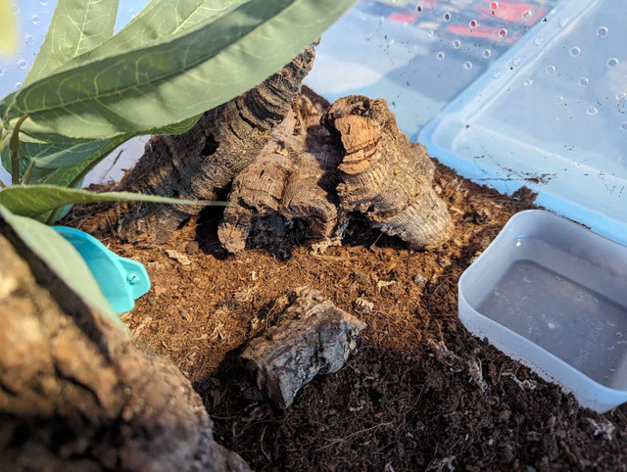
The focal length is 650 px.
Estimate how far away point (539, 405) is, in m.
0.296
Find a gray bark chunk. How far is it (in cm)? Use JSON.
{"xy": [302, 346], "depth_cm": 27.8}
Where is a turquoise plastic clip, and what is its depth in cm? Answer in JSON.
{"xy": [110, 270], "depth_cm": 25.3}
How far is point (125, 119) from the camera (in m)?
0.203
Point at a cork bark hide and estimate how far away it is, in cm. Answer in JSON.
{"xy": [292, 170], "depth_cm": 33.7}
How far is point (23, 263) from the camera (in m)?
0.172
